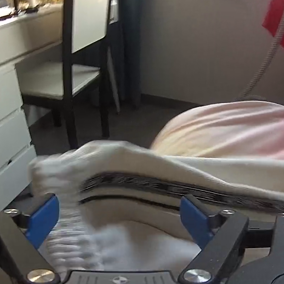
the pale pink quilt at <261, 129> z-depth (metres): 0.41
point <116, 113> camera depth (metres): 1.85
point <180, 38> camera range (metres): 1.64
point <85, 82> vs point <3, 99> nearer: point <3, 99>
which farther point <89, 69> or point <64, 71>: point <89, 69>
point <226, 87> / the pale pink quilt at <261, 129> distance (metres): 1.34
